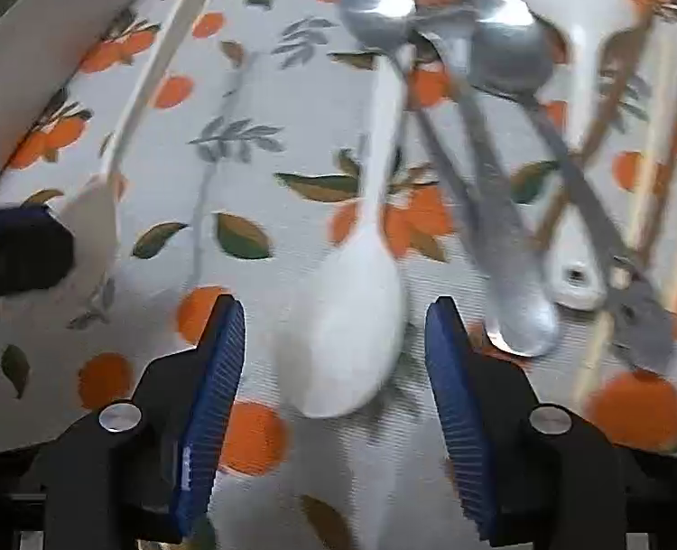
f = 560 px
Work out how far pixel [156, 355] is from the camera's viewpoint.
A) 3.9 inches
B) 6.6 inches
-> B) 6.6 inches
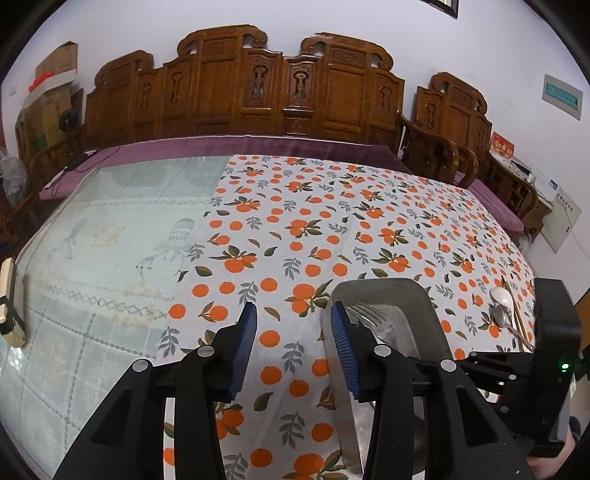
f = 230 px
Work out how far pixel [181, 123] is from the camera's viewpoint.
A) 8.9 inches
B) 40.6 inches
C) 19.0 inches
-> B) 40.6 inches
